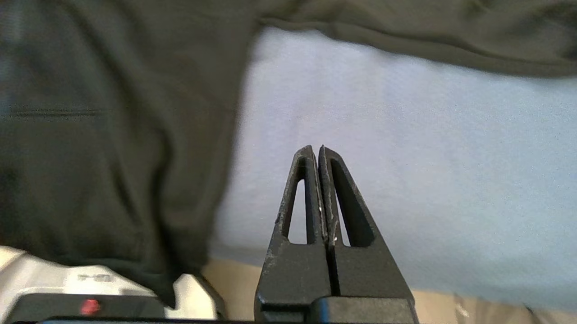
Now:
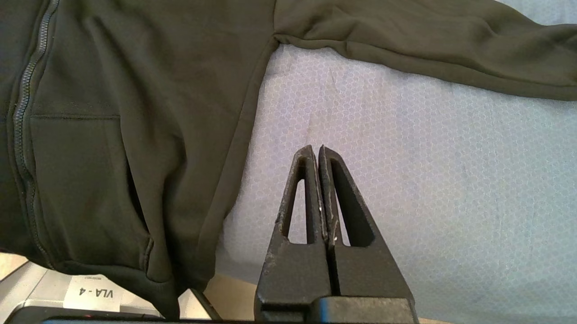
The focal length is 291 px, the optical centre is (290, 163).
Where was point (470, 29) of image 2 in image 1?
[461, 5]
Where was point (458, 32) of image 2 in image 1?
[448, 9]
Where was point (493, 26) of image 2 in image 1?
[483, 0]
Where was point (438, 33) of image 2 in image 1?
[428, 11]
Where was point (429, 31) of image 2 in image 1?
[418, 9]
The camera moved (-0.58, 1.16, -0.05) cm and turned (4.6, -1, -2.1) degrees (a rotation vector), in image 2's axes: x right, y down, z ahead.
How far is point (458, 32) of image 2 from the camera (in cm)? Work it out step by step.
Match in image 1: (448, 9)
Lens distortion: small
Corrected for the turn = (448, 9) rotated by (-4.6, 1, 2.1) degrees = (454, 42)
Disparity in y = 42 - 32 = 10 px
Pixels from centre = 42 - 163 = -121 px
Depth = (focal length · move down - pixels from centre · move ahead) / disparity = (291 · 1.16 - (-121) · (-0.05)) / 10 = (337.56 - 6.05) / 10 = 331.51 / 10 = 33.2 cm
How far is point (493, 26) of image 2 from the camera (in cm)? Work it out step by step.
Match in image 1: (483, 0)
Lens distortion: small
Corrected for the turn = (483, 0) rotated by (-4.6, 1, 2.1) degrees = (488, 35)
Disparity in y = 35 - 26 = 9 px, too small to triangulate
Depth by eye ≈ 35.5 cm
